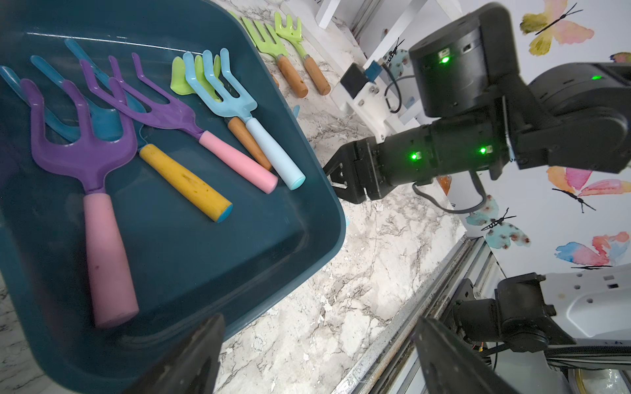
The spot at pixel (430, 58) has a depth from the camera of 0.161 m.
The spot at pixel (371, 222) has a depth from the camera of 0.399 m.
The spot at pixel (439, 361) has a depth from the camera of 0.074 m.
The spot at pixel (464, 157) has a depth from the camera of 0.192 m.
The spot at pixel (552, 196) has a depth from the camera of 0.516 m.
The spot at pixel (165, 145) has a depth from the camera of 0.252 m.
